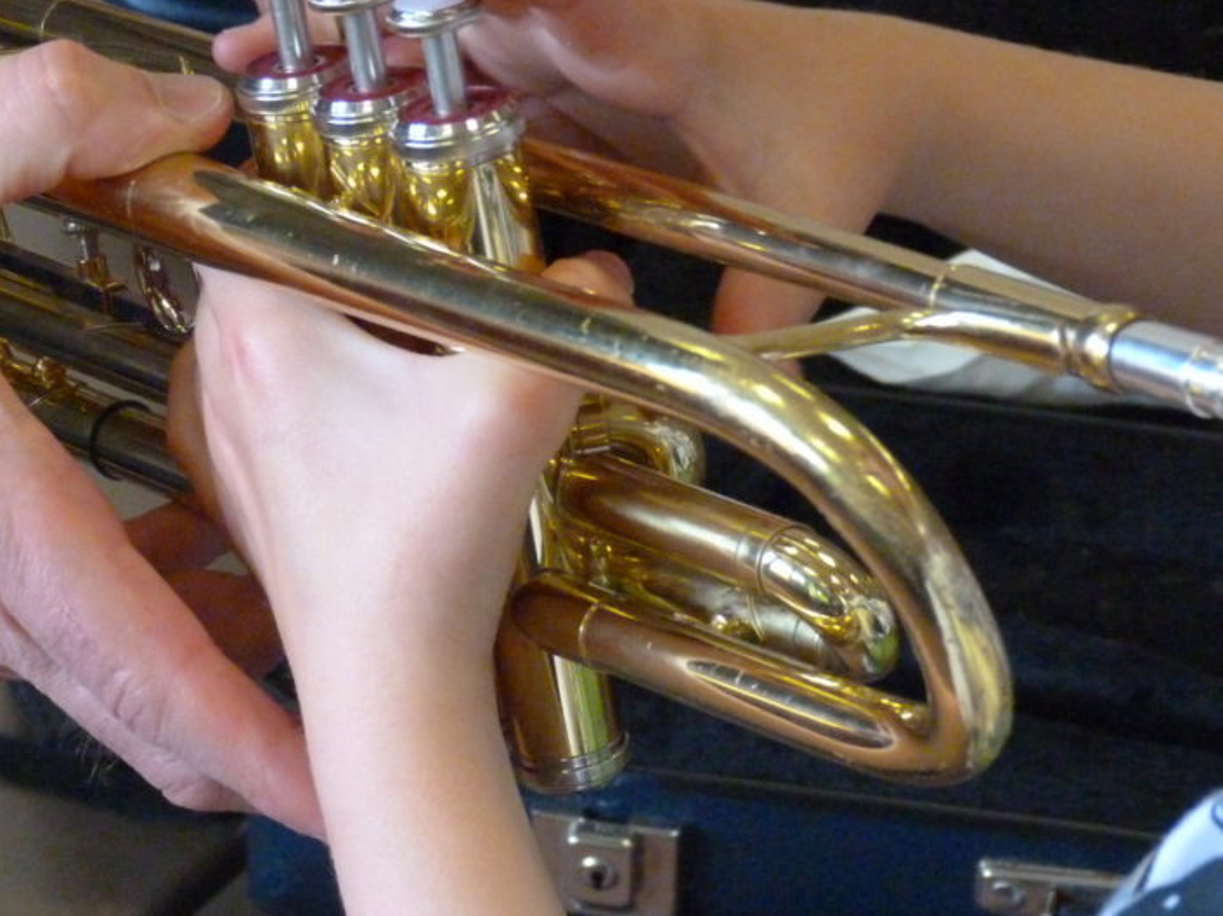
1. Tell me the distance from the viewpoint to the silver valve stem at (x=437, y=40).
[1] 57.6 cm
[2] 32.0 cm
1
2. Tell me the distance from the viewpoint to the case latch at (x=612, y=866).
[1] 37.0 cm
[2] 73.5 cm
2
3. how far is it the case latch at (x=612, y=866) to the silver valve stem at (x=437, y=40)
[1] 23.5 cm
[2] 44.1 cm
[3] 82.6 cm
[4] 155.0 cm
1
